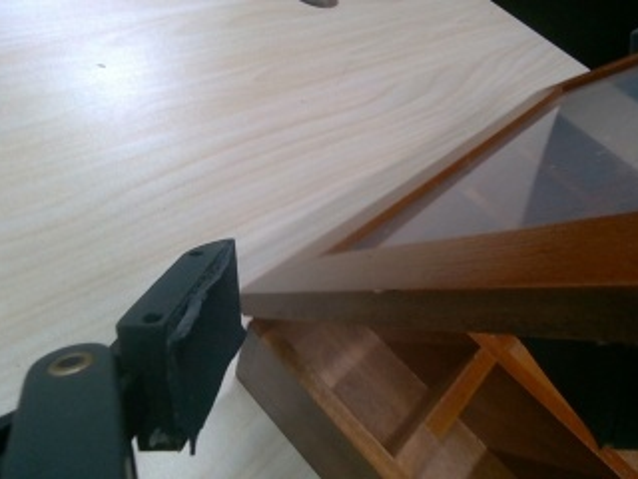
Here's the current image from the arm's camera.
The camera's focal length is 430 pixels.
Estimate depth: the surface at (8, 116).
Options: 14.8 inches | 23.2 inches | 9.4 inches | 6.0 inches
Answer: 9.4 inches
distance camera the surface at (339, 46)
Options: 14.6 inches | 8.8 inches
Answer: 14.6 inches
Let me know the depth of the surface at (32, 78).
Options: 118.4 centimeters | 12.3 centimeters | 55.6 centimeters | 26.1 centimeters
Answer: 26.1 centimeters
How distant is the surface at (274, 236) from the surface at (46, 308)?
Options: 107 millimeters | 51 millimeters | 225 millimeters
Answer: 107 millimeters
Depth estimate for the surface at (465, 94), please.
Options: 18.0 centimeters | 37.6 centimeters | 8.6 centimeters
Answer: 37.6 centimeters
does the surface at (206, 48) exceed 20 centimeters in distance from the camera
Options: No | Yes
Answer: Yes
